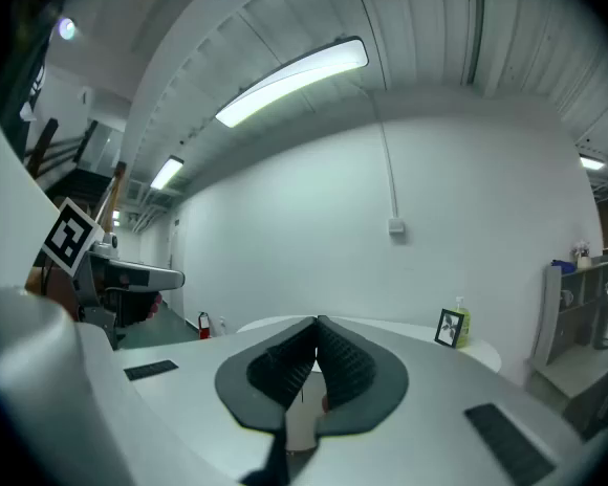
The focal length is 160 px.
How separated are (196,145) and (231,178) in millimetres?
792

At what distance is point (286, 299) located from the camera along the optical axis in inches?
50.54

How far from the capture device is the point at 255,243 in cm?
154.8

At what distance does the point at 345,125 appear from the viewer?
1.20 m

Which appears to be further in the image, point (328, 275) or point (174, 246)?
point (174, 246)

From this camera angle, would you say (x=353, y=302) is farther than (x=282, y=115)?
No

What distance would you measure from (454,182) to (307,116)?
1532 mm

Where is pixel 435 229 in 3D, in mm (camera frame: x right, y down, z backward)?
(808, -78, -796)

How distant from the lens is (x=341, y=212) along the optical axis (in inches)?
44.62

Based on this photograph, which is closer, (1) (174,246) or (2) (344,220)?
(2) (344,220)

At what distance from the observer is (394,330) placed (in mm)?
705

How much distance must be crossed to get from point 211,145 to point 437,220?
2747mm

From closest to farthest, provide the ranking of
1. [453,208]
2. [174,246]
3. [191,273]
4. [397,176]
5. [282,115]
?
[453,208] → [397,176] → [282,115] → [191,273] → [174,246]

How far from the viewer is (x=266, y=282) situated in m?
1.42

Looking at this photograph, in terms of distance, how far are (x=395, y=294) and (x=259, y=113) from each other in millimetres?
2156

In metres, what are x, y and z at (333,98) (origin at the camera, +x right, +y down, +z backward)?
(0.274, -1.467, -1.261)

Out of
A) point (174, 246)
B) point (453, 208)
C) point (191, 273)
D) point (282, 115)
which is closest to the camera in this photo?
point (453, 208)

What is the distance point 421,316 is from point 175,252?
3.85 metres

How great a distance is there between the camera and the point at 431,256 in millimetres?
796

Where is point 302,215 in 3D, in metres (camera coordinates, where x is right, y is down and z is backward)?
(-0.014, -0.229, -1.303)

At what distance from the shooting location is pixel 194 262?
223.5 cm

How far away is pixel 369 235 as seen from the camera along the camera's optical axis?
3.319 ft

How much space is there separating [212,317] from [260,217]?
58.15 inches
